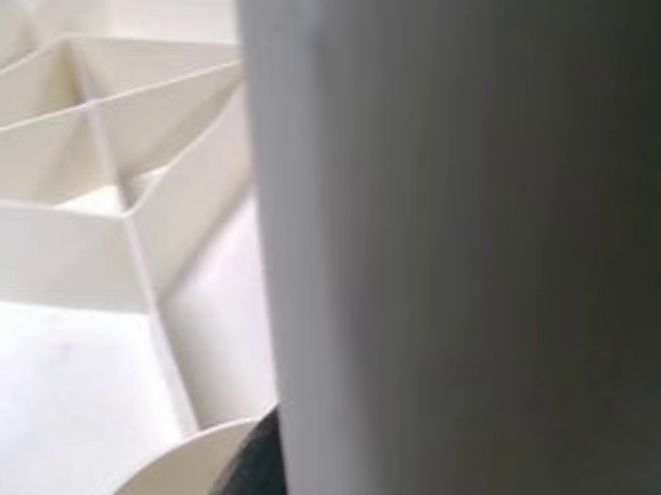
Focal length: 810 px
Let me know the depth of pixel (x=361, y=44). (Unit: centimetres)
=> Depth: 4.8 centimetres.
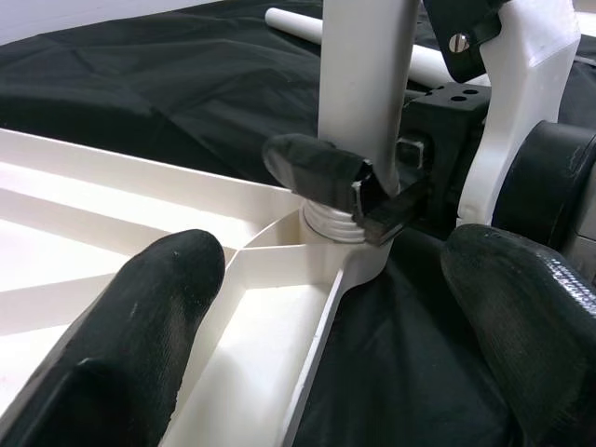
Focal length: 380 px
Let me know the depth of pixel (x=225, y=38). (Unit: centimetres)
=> Depth: 46.7 centimetres.
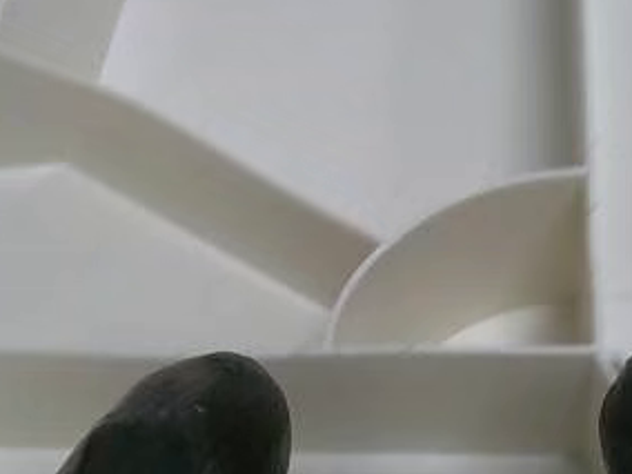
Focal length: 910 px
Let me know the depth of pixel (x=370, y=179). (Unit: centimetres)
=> Depth: 15.5 centimetres.
